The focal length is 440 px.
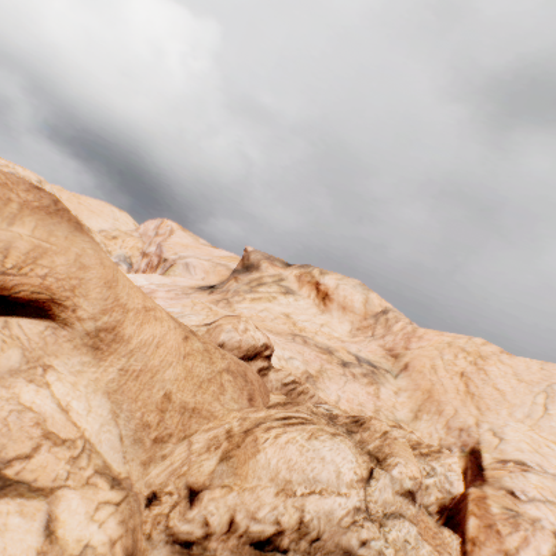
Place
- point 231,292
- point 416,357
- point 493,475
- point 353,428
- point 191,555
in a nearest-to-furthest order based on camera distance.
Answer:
point 191,555 → point 353,428 → point 493,475 → point 416,357 → point 231,292

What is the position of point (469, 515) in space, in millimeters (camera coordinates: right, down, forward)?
(6608, 8171, 13869)

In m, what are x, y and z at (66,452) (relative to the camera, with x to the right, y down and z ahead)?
(-4.41, 3.67, 9.00)

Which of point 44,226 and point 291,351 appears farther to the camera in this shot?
point 291,351

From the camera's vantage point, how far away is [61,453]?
351 inches

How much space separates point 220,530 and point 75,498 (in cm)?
301

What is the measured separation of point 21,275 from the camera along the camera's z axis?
9.82m

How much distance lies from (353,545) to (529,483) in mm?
9979

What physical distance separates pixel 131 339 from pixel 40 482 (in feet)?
12.4

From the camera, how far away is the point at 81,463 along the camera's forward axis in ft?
29.8

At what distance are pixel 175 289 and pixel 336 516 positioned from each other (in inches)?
1222

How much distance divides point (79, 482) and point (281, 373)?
973 cm

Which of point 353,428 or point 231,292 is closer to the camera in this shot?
point 353,428

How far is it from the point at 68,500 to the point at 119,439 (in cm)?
191

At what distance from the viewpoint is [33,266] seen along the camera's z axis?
32.8 ft

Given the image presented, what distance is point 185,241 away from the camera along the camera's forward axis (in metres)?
51.9

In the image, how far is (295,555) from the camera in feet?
27.4

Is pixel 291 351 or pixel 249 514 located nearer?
pixel 249 514

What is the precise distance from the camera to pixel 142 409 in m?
10.7

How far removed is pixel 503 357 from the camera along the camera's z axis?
2401 centimetres

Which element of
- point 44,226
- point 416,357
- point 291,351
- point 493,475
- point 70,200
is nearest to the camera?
point 44,226

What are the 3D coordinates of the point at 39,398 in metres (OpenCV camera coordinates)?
(-4.96, 2.55, 9.15)

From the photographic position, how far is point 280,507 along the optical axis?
8772 millimetres
